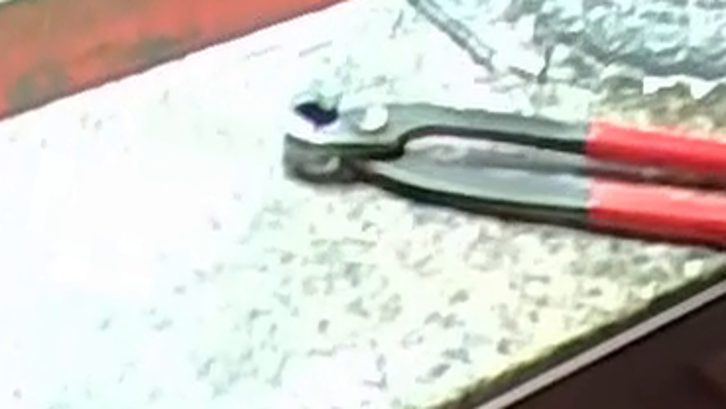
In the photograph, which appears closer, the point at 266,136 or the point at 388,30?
the point at 266,136

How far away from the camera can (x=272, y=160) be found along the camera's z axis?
0.460 meters

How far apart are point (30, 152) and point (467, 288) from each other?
0.468ft

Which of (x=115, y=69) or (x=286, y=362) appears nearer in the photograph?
(x=286, y=362)

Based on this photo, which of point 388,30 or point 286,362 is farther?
point 388,30

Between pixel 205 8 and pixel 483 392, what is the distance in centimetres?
17.3

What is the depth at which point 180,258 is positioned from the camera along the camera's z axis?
1.401 ft

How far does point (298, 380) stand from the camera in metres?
0.406

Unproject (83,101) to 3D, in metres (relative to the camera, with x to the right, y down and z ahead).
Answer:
(-0.091, -0.034, 0.477)

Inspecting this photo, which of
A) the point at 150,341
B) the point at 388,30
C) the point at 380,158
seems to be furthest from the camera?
the point at 388,30

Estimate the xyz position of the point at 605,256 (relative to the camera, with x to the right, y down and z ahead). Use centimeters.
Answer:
(7.2, 1.6, 45.1)

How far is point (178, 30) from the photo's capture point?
19.63 inches

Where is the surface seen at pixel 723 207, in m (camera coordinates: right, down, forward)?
(0.108, 0.001, 0.458)

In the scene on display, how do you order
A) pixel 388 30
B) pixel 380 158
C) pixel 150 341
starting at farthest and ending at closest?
1. pixel 388 30
2. pixel 380 158
3. pixel 150 341

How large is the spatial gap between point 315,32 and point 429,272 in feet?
0.374

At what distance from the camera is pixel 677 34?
0.499 meters

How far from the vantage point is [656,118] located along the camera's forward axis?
1.660ft

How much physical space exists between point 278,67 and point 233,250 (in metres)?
0.087

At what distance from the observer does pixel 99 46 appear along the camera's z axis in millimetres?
483

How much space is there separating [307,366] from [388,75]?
13.5 centimetres

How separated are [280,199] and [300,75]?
0.191ft

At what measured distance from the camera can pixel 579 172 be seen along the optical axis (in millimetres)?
479

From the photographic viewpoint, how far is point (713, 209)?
17.95 inches
